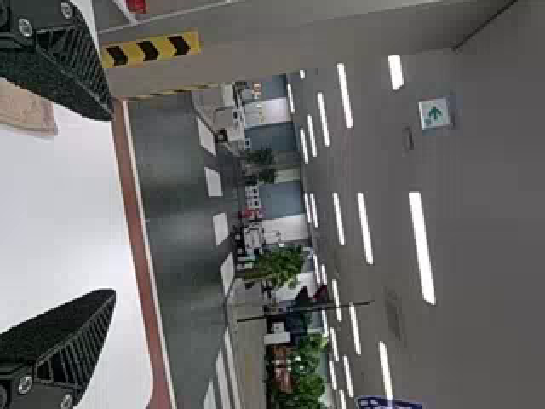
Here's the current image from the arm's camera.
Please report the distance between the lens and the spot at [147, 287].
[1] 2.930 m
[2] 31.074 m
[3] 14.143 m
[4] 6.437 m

1

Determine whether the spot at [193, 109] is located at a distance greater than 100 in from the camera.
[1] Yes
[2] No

1

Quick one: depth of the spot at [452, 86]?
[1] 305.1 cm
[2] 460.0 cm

1

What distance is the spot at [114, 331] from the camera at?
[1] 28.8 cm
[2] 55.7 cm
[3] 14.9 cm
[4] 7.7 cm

2

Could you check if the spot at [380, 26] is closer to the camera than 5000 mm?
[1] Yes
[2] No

1

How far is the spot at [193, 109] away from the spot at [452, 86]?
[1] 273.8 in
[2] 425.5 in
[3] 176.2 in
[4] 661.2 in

3

